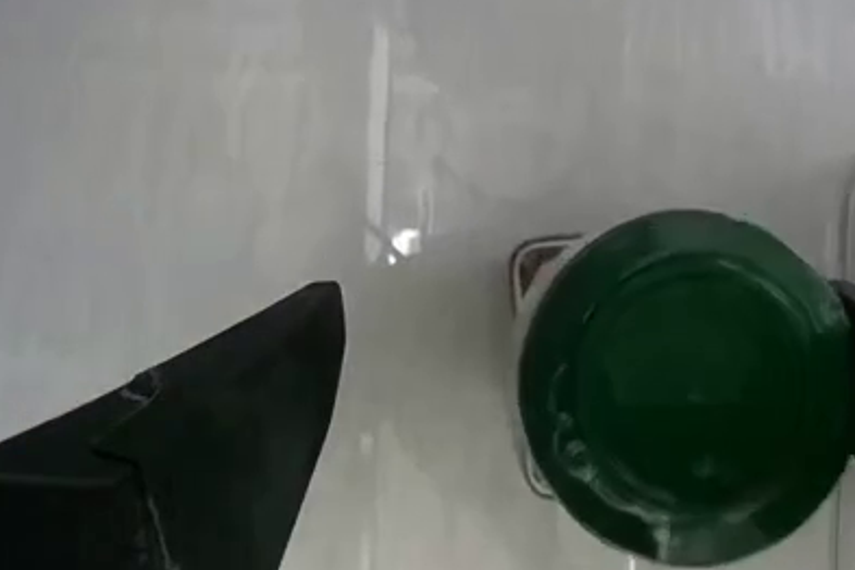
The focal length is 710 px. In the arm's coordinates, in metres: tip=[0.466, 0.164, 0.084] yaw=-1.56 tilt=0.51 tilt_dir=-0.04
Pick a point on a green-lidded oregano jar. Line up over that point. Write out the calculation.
Green-lidded oregano jar: pixel (688, 381)
Spot straight below the gripper: (594, 321)
Gap right in the picture: about 0.008 m
Gap up in the picture: about -0.006 m
Picture right, in the arm's axes = (cos(yaw), sin(yaw)) = (cos(-1.56), sin(-1.56)) = (0.011, -1.000)
Picture up, in the arm's axes = (-sin(yaw), cos(yaw)) = (1.000, 0.011)
Move = gap right * picture right + gap up * picture up = 0.008 * (0.011, -1.000) + (-0.006) * (1.000, 0.011) = (-0.006, -0.008) m
New position = tip + move = (0.466, 0.164) + (-0.006, -0.008) = (0.460, 0.156) m
Length of the move = sqrt((-0.006)^2 + (-0.008)^2) = 0.010 m
Lined up already (within 0.02 m)? 0.010 < 0.02, so yes
